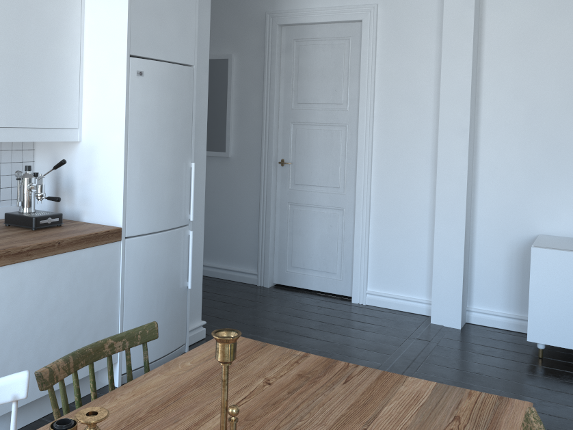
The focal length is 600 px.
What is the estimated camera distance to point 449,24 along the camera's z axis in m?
4.32

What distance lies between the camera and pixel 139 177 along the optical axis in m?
3.34

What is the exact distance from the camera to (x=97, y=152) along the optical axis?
131 inches

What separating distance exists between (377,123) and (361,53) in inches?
23.3

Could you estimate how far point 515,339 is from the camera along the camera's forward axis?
4.40 meters

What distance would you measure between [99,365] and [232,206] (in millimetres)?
2564

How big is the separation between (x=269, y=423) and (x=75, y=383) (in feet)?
1.82

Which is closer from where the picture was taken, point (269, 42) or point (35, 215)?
point (35, 215)

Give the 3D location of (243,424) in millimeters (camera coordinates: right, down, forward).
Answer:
(-106, 516, 1566)

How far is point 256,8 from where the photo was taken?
528 cm

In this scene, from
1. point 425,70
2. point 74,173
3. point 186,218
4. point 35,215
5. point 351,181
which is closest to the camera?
point 35,215

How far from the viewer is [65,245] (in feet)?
9.69

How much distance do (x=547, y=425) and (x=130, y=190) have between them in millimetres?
2465

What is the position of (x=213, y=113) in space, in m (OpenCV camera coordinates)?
(-0.69, -0.96, 5.59)

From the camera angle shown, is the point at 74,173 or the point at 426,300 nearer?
the point at 74,173

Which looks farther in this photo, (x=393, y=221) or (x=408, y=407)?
(x=393, y=221)

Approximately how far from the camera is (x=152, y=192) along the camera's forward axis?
343 cm

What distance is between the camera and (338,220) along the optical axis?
5.21 metres

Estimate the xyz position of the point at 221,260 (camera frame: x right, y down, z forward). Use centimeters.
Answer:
(-62, 42, 576)

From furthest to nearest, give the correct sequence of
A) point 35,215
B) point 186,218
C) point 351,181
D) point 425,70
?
point 351,181 > point 425,70 > point 186,218 > point 35,215

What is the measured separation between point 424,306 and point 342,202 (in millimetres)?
1069

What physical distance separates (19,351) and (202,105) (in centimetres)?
185

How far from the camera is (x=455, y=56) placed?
171 inches
